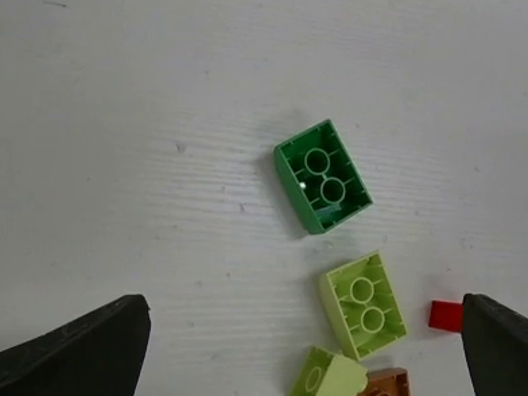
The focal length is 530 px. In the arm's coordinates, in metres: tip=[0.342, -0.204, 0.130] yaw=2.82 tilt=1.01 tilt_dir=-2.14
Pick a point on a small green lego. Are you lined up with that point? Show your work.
Small green lego: at (327, 385)
Spot straight below the gripper: (221, 299)
Offset right in the picture ≈ 0.045 m
Offset up in the picture ≈ -0.040 m
Picture right, in the arm's axes = (cos(yaw), sin(yaw)) = (cos(2.82), sin(2.82)) = (-0.949, 0.316)
Picture up, in the arm's axes = (-sin(yaw), cos(yaw)) = (-0.316, -0.949)
Move = offset right × picture right + offset up × picture up = 0.045 × (-0.949, 0.316) + (-0.040) × (-0.316, -0.949) = (-0.030, 0.052) m
Target = tip + move = (0.342, -0.204) + (-0.030, 0.052) = (0.312, -0.152) m
Distance to move = √((-0.030)² + 0.052²) = 0.060 m
Lined up (within 0.02 m)? 0.060 ≥ 0.02, so no
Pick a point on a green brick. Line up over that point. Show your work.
Green brick: at (315, 170)
Spot straight below the gripper: (221, 299)
Offset right in the picture ≈ 0.043 m
Offset up in the picture ≈ 0.064 m
Picture right, in the arm's axes = (cos(yaw), sin(yaw)) = (cos(2.82), sin(2.82)) = (-0.949, 0.316)
Picture up, in the arm's axes = (-sin(yaw), cos(yaw)) = (-0.316, -0.949)
Move = offset right × picture right + offset up × picture up = 0.043 × (-0.949, 0.316) + 0.064 × (-0.316, -0.949) = (-0.061, -0.047) m
Target = tip + move = (0.342, -0.204) + (-0.061, -0.047) = (0.281, -0.251) m
Distance to move = √((-0.061)² + (-0.047)²) = 0.077 m
Lined up before moving (within 0.02 m)? 0.077 ≥ 0.02, so no
